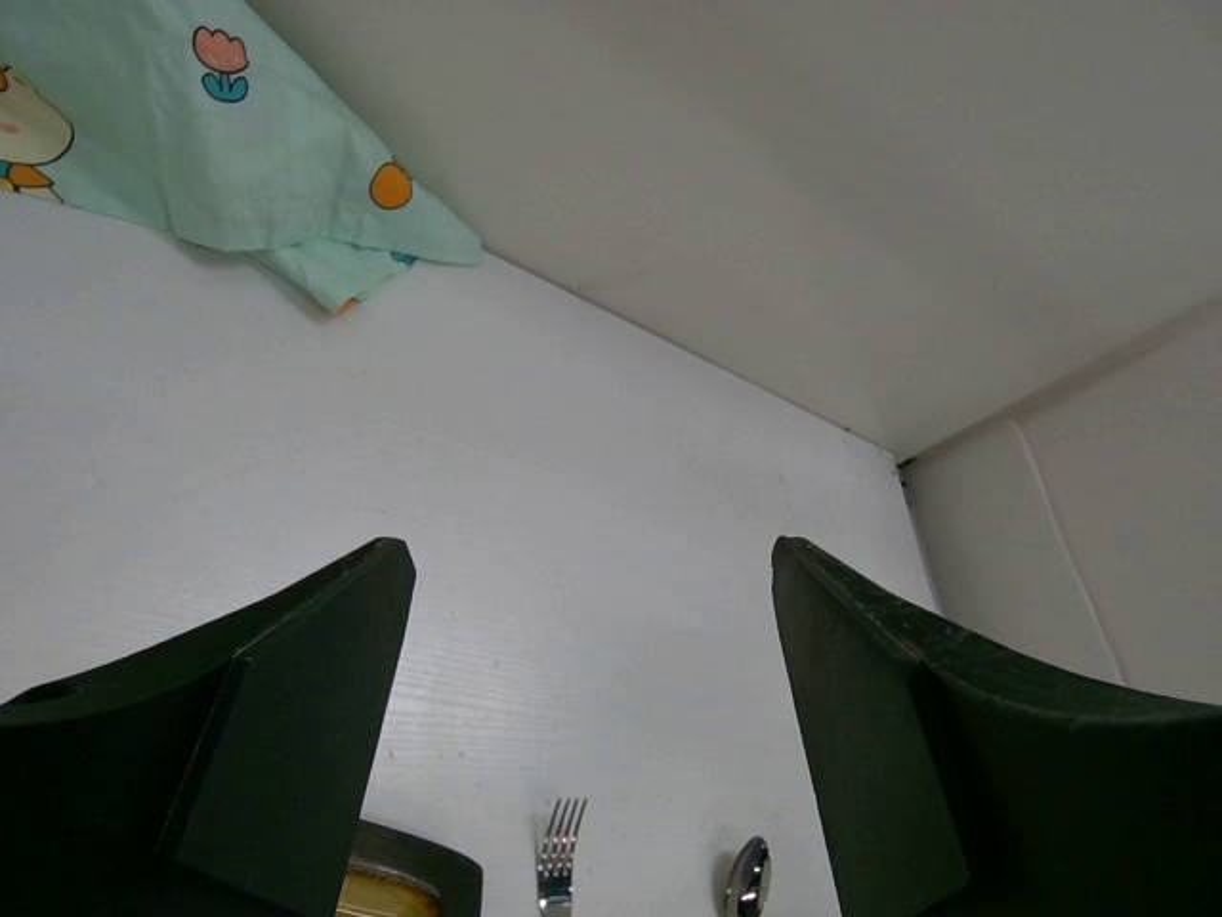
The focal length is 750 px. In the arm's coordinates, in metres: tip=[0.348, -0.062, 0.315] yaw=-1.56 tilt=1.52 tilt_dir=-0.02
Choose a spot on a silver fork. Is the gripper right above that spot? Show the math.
Silver fork: pixel (554, 868)
Spot straight below the gripper: (195, 803)
Offset right in the picture ~ 0.205 m
Offset up in the picture ~ -0.010 m
Picture right, in the arm's axes = (cos(yaw), sin(yaw)) = (cos(-1.56), sin(-1.56)) = (0.011, -1.000)
Picture up, in the arm's axes = (-sin(yaw), cos(yaw)) = (1.000, 0.011)
Move = offset right * picture right + offset up * picture up = 0.205 * (0.011, -1.000) + (-0.010) * (1.000, 0.011) = (-0.008, -0.205) m
New position = tip + move = (0.348, -0.062) + (-0.008, -0.205) = (0.340, -0.267) m
Distance to move = sqrt((-0.008)**2 + (-0.205)**2) = 0.205 m
Lined up (within 0.02 m)? 0.205 >= 0.02, so no
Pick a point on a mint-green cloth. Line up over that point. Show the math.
Mint-green cloth: pixel (205, 138)
Spot straight below the gripper: (195, 803)
Offset right in the picture ~ -0.116 m
Offset up in the picture ~ 0.338 m
Picture right, in the arm's axes = (cos(yaw), sin(yaw)) = (cos(-1.56), sin(-1.56)) = (0.011, -1.000)
Picture up, in the arm's axes = (-sin(yaw), cos(yaw)) = (1.000, 0.011)
Move = offset right * picture right + offset up * picture up = -0.116 * (0.011, -1.000) + 0.338 * (1.000, 0.011) = (0.337, 0.120) m
New position = tip + move = (0.348, -0.062) + (0.337, 0.120) = (0.685, 0.058) m
Distance to move = sqrt(0.337**2 + 0.120**2) = 0.358 m
Lined up already (within 0.02 m)? 0.358 >= 0.02, so no
